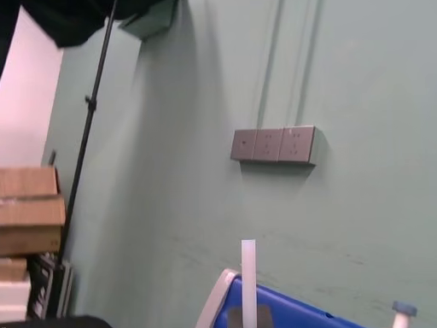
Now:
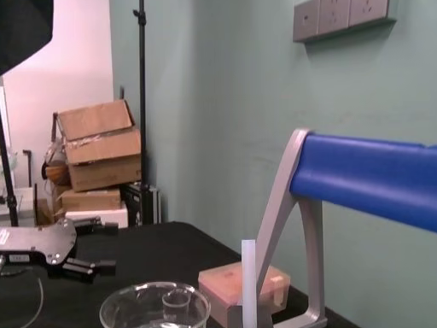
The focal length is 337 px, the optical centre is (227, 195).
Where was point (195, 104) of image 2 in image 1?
[129, 188]
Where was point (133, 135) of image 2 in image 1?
[56, 205]
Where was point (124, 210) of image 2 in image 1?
[26, 284]
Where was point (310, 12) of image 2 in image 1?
[247, 139]
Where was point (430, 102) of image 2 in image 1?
[338, 239]
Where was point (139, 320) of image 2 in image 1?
out of view
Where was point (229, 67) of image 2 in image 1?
[168, 164]
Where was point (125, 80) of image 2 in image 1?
[59, 146]
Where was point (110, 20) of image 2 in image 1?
[57, 86]
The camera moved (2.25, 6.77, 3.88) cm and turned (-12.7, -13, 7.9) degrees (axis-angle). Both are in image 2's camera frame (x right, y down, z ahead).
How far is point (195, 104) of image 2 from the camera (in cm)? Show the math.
Match in image 1: (129, 188)
Lens distortion: small
With the camera's turn undone = (129, 188) rotated by (12.7, 13, -7.9) degrees = (202, 122)
Disparity in y = 122 − 104 = 18 px
Pixels from centre = 122 − 195 = -73 px
Depth = (focal length × move down − pixels from centre × move ahead) / disparity = (337 × 6.77 − (-73) × 3.88) / 18 = (2281.49 − (-283.24)) / 18 = 2564.73 / 18 = 142.5 cm
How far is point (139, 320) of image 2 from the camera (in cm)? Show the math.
Match in image 1: out of view, so can't triangulate
Estimated depth ≈ 32.7 cm
